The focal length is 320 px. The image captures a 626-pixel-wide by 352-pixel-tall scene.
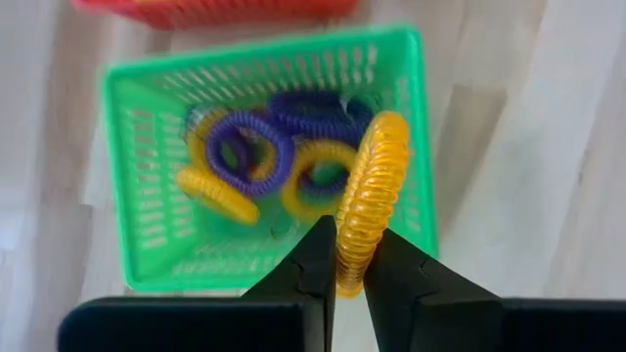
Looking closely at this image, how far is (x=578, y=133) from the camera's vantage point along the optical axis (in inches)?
7.19

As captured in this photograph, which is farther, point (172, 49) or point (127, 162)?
point (172, 49)

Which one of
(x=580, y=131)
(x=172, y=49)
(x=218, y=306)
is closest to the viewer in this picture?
(x=218, y=306)

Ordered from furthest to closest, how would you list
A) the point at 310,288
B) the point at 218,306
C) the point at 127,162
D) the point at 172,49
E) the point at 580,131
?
the point at 172,49
the point at 580,131
the point at 127,162
the point at 310,288
the point at 218,306

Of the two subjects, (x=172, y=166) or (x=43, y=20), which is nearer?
(x=172, y=166)

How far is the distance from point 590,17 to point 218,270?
25.1cm

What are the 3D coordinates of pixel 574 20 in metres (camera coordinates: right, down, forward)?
(0.149, -0.091, 0.180)

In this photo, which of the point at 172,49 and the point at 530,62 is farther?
the point at 172,49

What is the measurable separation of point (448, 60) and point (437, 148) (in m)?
0.053

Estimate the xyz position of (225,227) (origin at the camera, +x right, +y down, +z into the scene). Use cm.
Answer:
(-5.8, 3.2, 20.6)

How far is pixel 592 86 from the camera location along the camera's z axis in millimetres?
180

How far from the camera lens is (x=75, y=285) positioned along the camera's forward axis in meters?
0.223

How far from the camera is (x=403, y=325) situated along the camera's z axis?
63mm

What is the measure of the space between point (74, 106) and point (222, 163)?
0.129 meters

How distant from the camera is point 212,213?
0.675 ft

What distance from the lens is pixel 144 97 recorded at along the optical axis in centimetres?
16.9

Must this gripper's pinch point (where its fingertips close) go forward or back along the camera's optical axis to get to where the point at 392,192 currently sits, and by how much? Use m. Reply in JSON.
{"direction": "back", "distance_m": 0.028}

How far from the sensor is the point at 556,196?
0.186 meters

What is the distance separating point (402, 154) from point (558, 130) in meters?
0.157

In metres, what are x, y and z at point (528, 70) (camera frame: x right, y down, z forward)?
(0.125, -0.063, 0.184)

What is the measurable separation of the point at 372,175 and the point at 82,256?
234 millimetres

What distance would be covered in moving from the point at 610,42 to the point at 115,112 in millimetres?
271

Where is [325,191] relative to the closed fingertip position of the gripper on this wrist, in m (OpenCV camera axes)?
(-0.004, -0.012, 0.074)

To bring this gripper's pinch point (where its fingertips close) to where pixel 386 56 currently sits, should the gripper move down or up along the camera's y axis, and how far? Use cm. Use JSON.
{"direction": "up", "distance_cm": 7.6}

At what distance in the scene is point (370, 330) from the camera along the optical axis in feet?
0.664

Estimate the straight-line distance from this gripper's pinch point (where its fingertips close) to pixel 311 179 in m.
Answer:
0.076

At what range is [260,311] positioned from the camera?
0.114 feet
